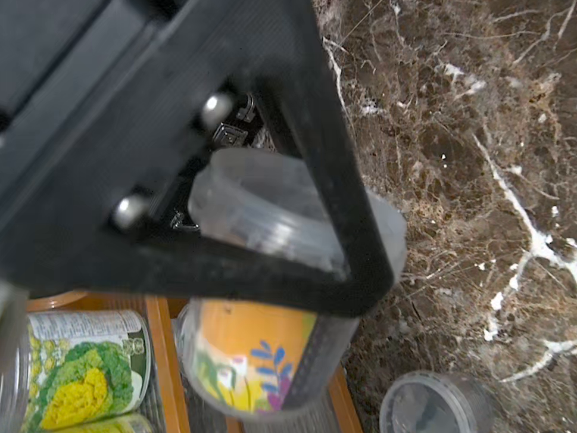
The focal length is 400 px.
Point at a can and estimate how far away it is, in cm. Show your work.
Pixel: (71, 378)
Endpoints: (42, 313), (70, 425)
Size in the image = sqrt((70 - 42)**2 + (425 - 313)**2) = 115 px
Real size ~ 8.0 cm
Depth = focal length * real size / size in the image = 400 * 8.0 / 115 = 27.8 cm
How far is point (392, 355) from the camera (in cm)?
36.5
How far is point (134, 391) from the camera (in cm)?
32.2
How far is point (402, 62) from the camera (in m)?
0.389
